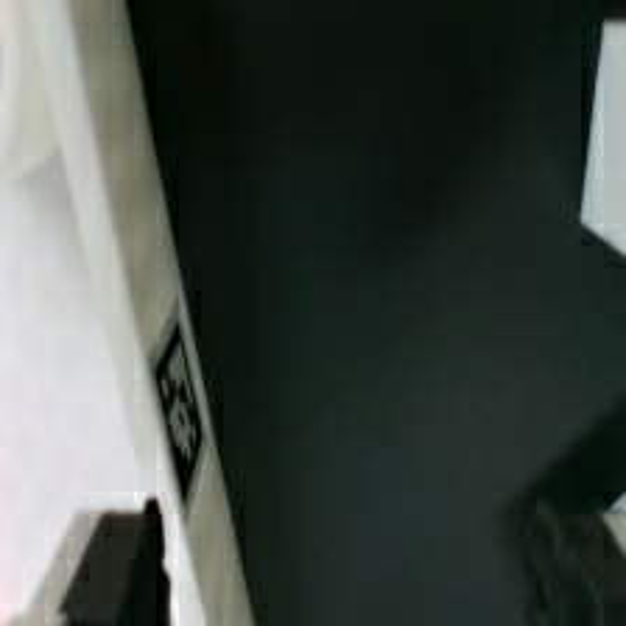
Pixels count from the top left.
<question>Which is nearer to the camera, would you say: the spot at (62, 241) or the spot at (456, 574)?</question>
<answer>the spot at (62, 241)</answer>
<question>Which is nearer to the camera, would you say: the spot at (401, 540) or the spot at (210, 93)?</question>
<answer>the spot at (210, 93)</answer>
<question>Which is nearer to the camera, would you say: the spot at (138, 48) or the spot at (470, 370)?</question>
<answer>the spot at (138, 48)</answer>
